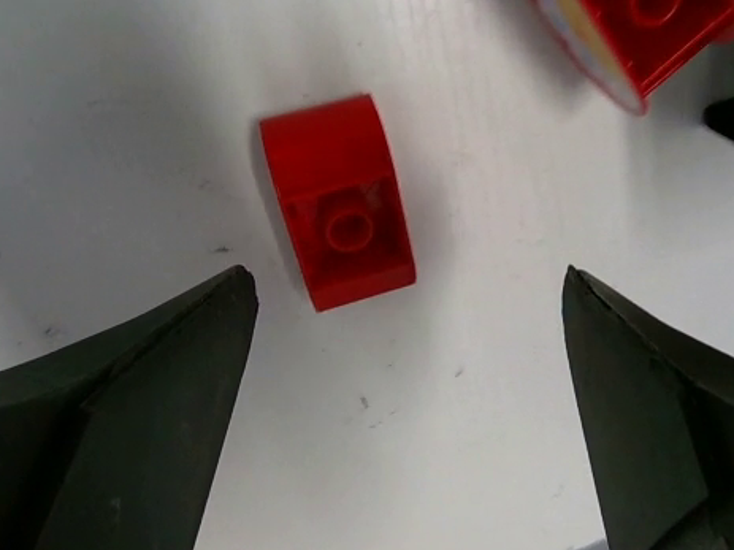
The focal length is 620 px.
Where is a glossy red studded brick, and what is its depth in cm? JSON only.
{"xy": [328, 156], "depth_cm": 16.1}
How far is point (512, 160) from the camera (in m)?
0.203
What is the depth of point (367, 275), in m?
0.180
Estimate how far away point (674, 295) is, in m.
0.255
